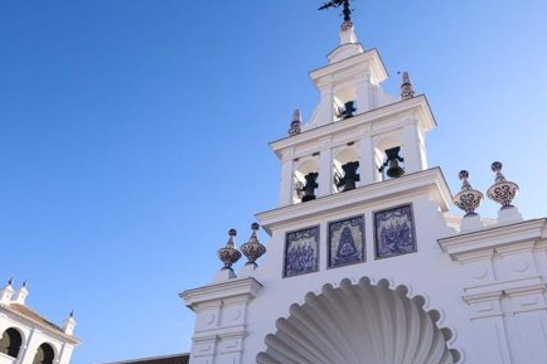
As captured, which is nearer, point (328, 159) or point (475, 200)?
point (475, 200)

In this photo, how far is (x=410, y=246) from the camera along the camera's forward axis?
427 inches

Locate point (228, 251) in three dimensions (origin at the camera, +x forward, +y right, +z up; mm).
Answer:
(13364, -1161, -1827)

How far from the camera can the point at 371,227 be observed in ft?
38.4

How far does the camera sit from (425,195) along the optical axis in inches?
451

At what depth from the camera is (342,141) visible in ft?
46.1

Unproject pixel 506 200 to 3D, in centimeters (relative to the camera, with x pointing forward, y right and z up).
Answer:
(1024, 475, -39)

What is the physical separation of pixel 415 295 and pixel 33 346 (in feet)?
64.9

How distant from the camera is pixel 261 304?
11921 millimetres

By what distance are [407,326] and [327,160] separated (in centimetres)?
499

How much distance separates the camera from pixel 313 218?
12.7 meters

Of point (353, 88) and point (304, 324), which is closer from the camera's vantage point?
point (304, 324)

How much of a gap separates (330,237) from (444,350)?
3.58 metres

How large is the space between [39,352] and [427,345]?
19.8 metres

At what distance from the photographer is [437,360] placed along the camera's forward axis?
34.1 ft

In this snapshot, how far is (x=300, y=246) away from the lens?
12483 mm

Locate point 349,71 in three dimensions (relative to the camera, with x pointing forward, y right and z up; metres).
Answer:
(15.66, 2.34, 3.37)

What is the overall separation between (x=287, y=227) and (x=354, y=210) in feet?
6.00

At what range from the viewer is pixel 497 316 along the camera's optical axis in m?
8.89

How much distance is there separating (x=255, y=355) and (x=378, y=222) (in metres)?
4.12

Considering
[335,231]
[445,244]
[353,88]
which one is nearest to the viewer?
[445,244]

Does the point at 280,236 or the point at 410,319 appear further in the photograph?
the point at 280,236

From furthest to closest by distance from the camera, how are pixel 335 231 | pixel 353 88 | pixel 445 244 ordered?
1. pixel 353 88
2. pixel 335 231
3. pixel 445 244
